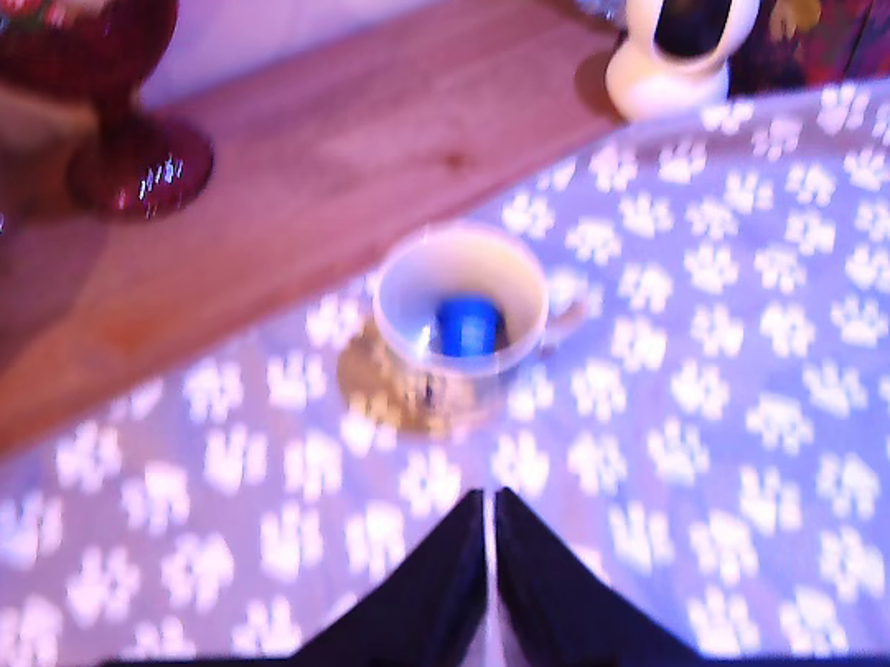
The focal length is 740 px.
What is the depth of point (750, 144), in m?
0.484
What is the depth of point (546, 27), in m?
0.543
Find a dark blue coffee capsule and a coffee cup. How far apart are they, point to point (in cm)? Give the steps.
Dark blue coffee capsule: pixel (467, 325), depth ≈ 36.0 cm
Coffee cup: pixel (404, 300), depth ≈ 35.9 cm
Gap across the image ≈ 3.3 cm
Depth gap = 36.0 - 35.9 = 0.1 cm
Distance = √(gap across the image² + depth gap²) = √(3.3² + 0.1²) = 3.3 cm
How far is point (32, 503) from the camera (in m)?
0.351
